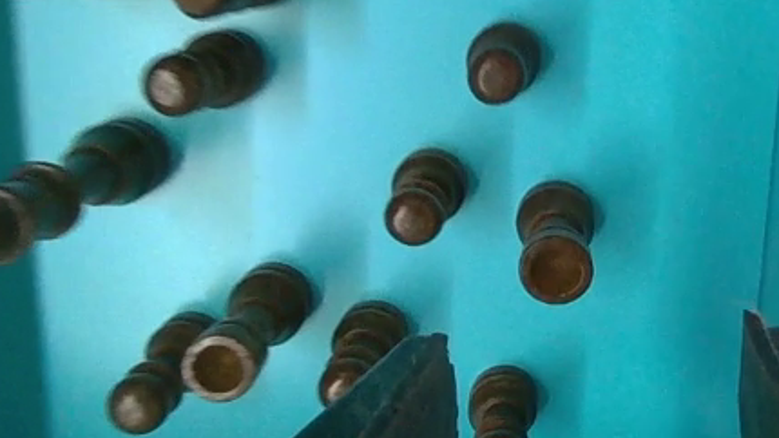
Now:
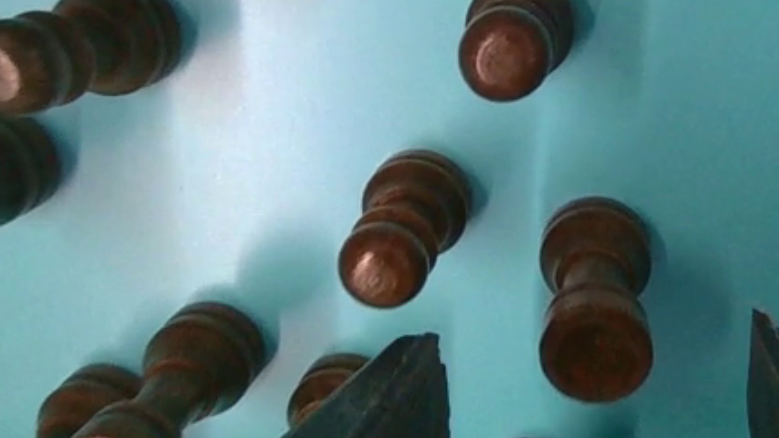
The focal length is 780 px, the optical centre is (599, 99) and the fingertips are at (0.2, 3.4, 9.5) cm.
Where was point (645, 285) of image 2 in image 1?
[591, 235]
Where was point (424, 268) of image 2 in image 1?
[440, 222]
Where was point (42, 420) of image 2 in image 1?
[151, 349]
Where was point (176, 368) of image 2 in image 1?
[257, 303]
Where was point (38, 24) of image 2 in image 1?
[192, 57]
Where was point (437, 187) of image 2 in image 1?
[446, 171]
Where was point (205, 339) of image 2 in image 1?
[275, 286]
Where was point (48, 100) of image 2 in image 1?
[196, 106]
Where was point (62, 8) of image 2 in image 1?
[195, 47]
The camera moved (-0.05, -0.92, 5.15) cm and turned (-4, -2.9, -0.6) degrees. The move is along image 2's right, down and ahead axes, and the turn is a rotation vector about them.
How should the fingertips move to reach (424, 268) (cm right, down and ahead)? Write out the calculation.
Same point in image 1: (440, 222)
Lens distortion: small
Without the rotation = (440, 222) rotated by (4, 2.9, 0.6) degrees = (481, 164)
Parallax in y = 164 - 268 = -104 px
Pixels from centre = 164 - 99 = 65 px
Depth = (focal length * move down - pixels from centre * move ahead) / parallax = (780 * (-0.92) - 65 * 5.15) / (-104) = (-717.6 - 334.75) / (-104) = -1052.35 / (-104) = 10.1 cm
Right of the camera = (x - centre x) * depth / focal length = (424 - 599) * 10.1 / 780 = -2.3 cm
Down from the camera = (y - centre y) * depth / focal length = (268 - 99) * 10.1 / 780 = 2.2 cm
From the fingertips = (right, down, depth) - fingertips = (-2.3, 2.2, 10.1) - (0.2, 3.4, 9.5) = (-2.5, -1.2, 0.6) cm
Would the fingertips close on that exact spot? maybe
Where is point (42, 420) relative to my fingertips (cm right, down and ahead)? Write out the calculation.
Same point in image 1: (151, 349)
Lens distortion: small
Without the rotation = (151, 349) rotated by (4, 2.9, 0.6) degrees = (208, 280)
Parallax in x = 208 - 42 = 166 px
Pixels from centre = 208 - 599 = -391 px
Depth = (focal length * move right - pixels from centre * move ahead) / parallax = (780 * (-0.05) - (-391) * 5.15) / 166 = (-39 - (-2013.65)) / 166 = 1974.65 / 166 = 11.9 cm
Right of the camera = (x - centre x) * depth / focal length = (42 - 599) * 11.9 / 780 = -8.5 cm
Down from the camera = (y - centre y) * depth / focal length = (420 - 99) * 11.9 / 780 = 4.9 cm
From the fingertips = (right, down, depth) - fingertips = (-8.5, 4.9, 11.9) - (0.2, 3.4, 9.5) = (-8.7, 1.5, 2.4) cm
Would the fingertips close on that exact spot? no
